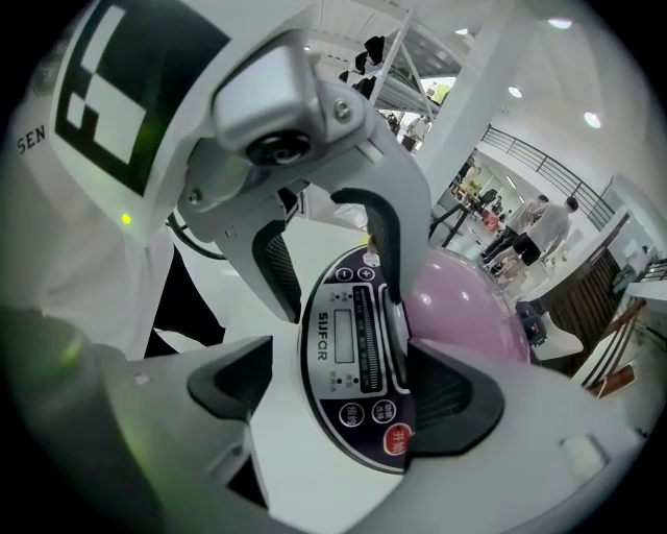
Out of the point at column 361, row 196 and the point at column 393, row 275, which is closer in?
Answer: The point at column 361, row 196.
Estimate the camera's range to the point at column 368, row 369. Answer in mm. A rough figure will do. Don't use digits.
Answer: Ninety-three millimetres.
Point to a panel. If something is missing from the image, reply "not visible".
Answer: column 349, row 343
